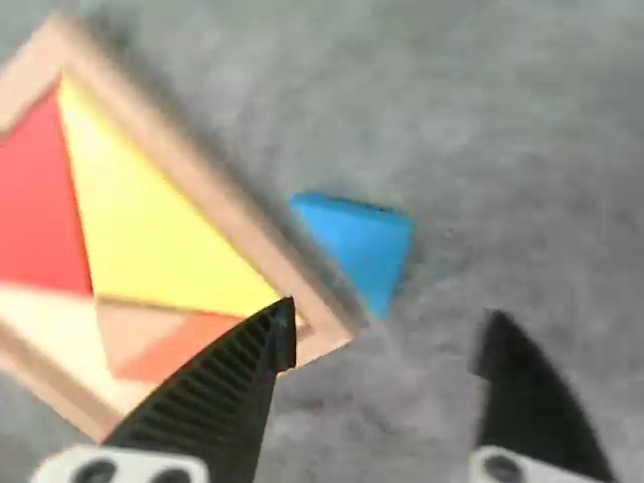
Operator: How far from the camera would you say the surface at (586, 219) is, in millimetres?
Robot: 130 millimetres
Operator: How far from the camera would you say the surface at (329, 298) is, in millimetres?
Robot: 148 millimetres
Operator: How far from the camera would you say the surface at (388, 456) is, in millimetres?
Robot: 187 millimetres
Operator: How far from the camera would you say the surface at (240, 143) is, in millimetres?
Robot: 128 millimetres
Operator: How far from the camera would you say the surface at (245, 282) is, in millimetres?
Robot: 138 millimetres
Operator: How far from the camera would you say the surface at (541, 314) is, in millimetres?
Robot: 147 millimetres
